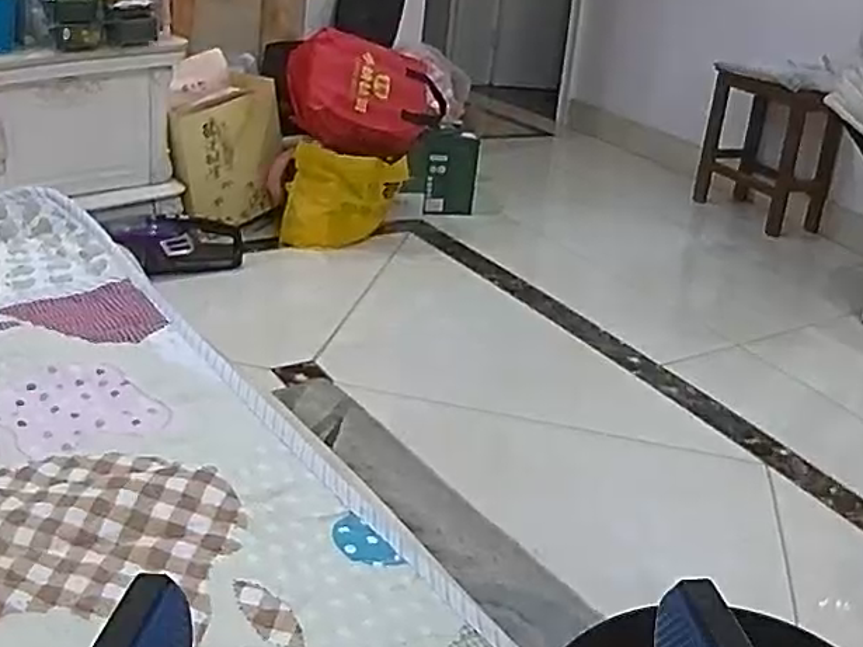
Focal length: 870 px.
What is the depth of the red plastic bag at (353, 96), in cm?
205.0
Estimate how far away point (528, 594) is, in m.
1.077
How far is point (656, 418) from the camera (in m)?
1.498
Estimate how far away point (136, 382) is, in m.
0.440
